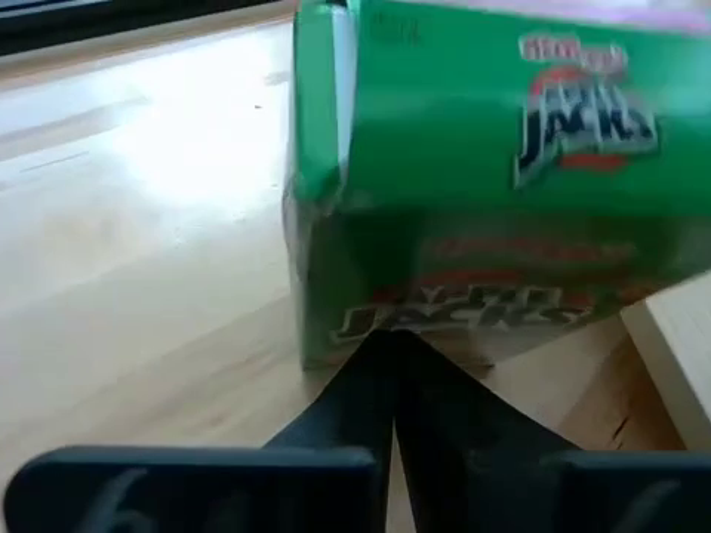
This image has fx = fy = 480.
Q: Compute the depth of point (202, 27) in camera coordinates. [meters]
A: Around 0.324 meters
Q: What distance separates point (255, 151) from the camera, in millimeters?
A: Around 251 millimeters
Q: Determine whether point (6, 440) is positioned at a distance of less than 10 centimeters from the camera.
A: No
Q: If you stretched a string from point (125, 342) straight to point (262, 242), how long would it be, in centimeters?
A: Around 7.0 centimeters
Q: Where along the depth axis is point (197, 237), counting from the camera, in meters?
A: Around 0.211 meters
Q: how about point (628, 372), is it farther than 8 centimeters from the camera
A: Yes
